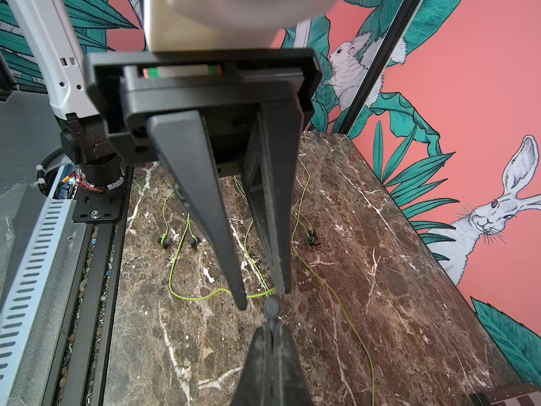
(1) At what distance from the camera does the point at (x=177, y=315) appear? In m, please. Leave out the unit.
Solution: 0.349
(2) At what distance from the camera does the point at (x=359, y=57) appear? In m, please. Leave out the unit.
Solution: 0.738
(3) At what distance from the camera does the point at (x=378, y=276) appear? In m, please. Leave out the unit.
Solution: 0.502
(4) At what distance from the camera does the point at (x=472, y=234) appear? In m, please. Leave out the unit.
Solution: 0.547
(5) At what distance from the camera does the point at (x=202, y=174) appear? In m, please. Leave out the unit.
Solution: 0.090
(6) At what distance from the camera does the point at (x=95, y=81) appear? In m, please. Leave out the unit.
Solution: 0.086
